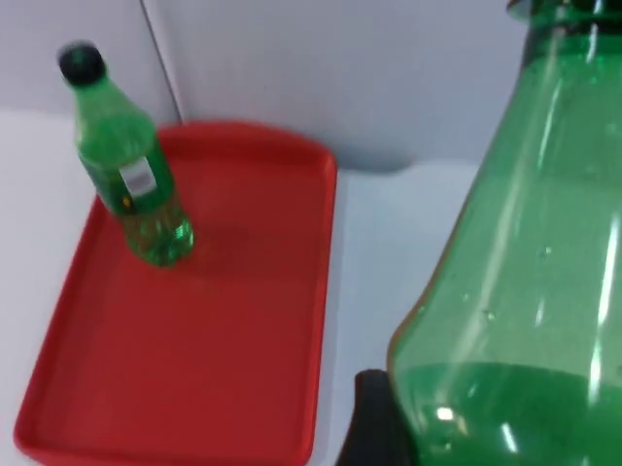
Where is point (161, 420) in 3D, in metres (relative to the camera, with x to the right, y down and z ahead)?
(-0.130, 0.151, 0.524)

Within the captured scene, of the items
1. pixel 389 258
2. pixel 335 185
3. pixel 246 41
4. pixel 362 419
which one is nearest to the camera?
pixel 362 419

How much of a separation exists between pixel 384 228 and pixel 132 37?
320 millimetres

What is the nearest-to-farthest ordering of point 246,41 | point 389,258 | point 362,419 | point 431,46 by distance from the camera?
point 362,419, point 431,46, point 246,41, point 389,258

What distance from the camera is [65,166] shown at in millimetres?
710

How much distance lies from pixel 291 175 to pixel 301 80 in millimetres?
120

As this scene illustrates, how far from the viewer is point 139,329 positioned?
1.893 feet

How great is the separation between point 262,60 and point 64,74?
0.213 m

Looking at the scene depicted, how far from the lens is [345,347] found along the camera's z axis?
556mm

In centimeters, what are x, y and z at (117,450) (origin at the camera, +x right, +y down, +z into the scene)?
(-16.4, 17.2, 50.9)

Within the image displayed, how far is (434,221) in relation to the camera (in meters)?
0.633

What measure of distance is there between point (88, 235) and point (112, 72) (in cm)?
17.7

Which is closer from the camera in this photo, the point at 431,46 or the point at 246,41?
the point at 431,46

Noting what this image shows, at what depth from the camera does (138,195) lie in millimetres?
505

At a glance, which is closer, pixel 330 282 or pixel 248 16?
pixel 248 16

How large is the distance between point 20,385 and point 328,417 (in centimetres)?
28.6

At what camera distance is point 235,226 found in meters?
0.643

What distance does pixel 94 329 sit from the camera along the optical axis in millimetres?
580

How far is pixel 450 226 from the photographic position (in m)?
0.629

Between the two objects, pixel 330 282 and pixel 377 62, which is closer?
pixel 377 62

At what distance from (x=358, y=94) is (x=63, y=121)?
0.376 meters

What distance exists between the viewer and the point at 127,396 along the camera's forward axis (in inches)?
21.21

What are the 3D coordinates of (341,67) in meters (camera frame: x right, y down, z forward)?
(0.031, -0.176, 0.573)
